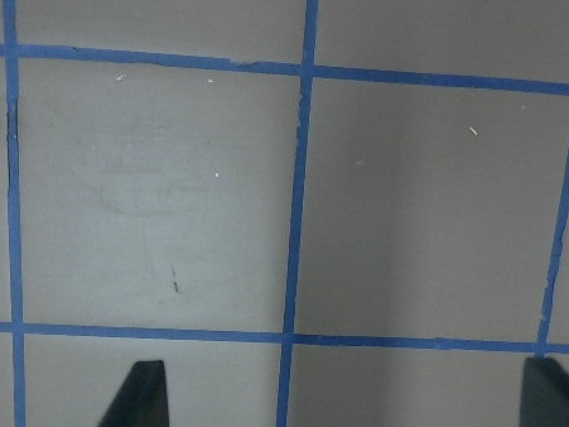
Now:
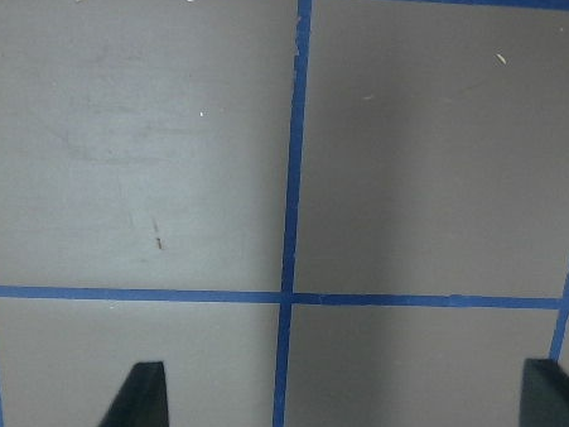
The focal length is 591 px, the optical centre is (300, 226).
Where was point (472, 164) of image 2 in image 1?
[451, 221]
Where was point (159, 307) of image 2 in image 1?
[173, 345]
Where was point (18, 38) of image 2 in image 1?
[65, 110]
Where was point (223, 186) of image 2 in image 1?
[234, 237]
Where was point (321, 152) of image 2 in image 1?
[319, 208]
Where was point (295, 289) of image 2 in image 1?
[296, 330]
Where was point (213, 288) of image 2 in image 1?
[222, 328]
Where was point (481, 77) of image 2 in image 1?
[456, 146]
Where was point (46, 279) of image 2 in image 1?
[74, 318]
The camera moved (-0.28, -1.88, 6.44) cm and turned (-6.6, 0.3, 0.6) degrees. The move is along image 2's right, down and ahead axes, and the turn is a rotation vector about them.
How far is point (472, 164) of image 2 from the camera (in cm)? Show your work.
Match in image 1: (451, 221)
Lens distortion: small
With the camera's turn undone = (451, 221) rotated by (6.6, -0.3, -0.6) degrees = (448, 151)
Disparity in x = 448 - 472 = -24 px
Pixels from centre = 448 - 300 = 148 px
Depth = (focal length * move right - pixels from centre * move ahead) / disparity = (591 * (-0.28) - 148 * 6.44) / (-24) = (-165.48 - 953.12) / (-24) = -1118.6 / (-24) = 46.6 cm
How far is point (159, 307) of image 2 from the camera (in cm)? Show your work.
Match in image 1: (173, 345)
Lens distortion: small
With the camera's turn undone = (173, 345) rotated by (6.6, -0.3, -0.6) degrees = (173, 277)
Disparity in y = 277 - 307 = -30 px
Pixels from centre = 277 - 226 = 51 px
Depth = (focal length * move down - pixels from centre * move ahead) / disparity = (591 * (-1.88) - 51 * 6.44) / (-30) = (-1111.08 - 328.44) / (-30) = -1439.52 / (-30) = 48.0 cm
